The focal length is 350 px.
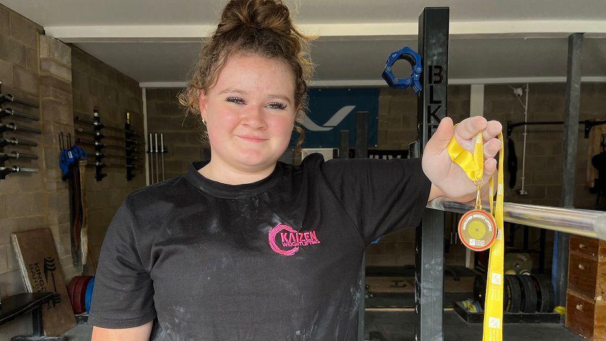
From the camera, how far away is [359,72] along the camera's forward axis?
16.7 feet

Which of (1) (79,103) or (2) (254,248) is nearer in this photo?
(2) (254,248)

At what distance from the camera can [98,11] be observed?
9.69 ft

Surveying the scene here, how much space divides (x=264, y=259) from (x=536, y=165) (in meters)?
6.13

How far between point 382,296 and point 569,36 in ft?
11.3

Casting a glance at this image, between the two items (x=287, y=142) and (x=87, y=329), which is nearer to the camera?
(x=287, y=142)

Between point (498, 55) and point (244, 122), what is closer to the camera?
point (244, 122)

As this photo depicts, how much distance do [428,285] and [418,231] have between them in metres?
0.17

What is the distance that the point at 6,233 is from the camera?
273cm

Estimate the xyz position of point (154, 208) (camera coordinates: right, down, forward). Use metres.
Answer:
(-0.34, 0.09, 0.81)

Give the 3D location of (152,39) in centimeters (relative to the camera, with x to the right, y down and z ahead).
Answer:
(-147, -128, 342)

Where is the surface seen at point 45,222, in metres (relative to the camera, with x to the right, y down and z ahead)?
(-2.34, 0.47, 3.19)

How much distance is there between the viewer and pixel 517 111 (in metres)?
5.65

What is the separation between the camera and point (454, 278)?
5.03 meters

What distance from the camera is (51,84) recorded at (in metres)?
3.18

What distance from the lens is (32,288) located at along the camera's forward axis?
9.40ft

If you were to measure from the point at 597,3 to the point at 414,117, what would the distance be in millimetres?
2849

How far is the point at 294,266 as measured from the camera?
0.78 meters

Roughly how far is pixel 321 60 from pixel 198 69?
3.77 metres

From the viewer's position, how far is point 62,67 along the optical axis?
3.34m

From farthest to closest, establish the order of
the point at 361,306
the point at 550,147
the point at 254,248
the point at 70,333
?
the point at 550,147 > the point at 70,333 > the point at 361,306 > the point at 254,248

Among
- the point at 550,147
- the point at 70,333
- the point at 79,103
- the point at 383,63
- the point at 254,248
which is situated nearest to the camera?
the point at 254,248

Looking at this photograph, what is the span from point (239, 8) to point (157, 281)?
0.68 meters
